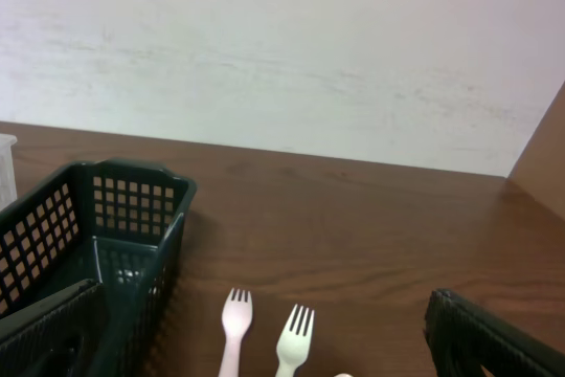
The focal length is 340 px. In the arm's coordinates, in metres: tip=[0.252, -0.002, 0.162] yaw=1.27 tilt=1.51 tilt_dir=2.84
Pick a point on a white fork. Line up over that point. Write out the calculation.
White fork: pixel (293, 345)
Spot straight below the gripper: below the picture
Offset right in the picture ≈ 0.037 m
Offset up in the picture ≈ 0.119 m
Picture right, in the arm's axes = (cos(yaw), sin(yaw)) = (cos(1.27), sin(1.27)) = (0.296, 0.955)
Picture up, in the arm's axes = (-sin(yaw), cos(yaw)) = (-0.955, 0.296)
Move = offset right × picture right + offset up × picture up = 0.037 × (0.296, 0.955) + 0.119 × (-0.955, 0.296) = (-0.103, 0.071) m
Target = tip + move = (0.252, -0.002) + (-0.103, 0.071) = (0.149, 0.069) m
Length of the move = √((-0.103)² + 0.071²) = 0.125 m
Lined up to begin with (within 0.02 m)? 0.125 ≥ 0.02, so no
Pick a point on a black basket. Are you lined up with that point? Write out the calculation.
Black basket: pixel (93, 226)
Spot straight below the gripper: below the picture
Offset right in the picture ≈ -0.166 m
Offset up in the picture ≈ 0.219 m
Picture right, in the arm's axes = (cos(yaw), sin(yaw)) = (cos(1.27), sin(1.27)) = (0.296, 0.955)
Picture up, in the arm's axes = (-sin(yaw), cos(yaw)) = (-0.955, 0.296)
Move = offset right × picture right + offset up × picture up = -0.166 × (0.296, 0.955) + 0.219 × (-0.955, 0.296) = (-0.258, -0.094) m
Target = tip + move = (0.252, -0.002) + (-0.258, -0.094) = (-0.006, -0.096) m
Length of the move = √((-0.258)² + (-0.094)²) = 0.275 m
Lined up (within 0.02 m)? 0.275 ≥ 0.02, so no
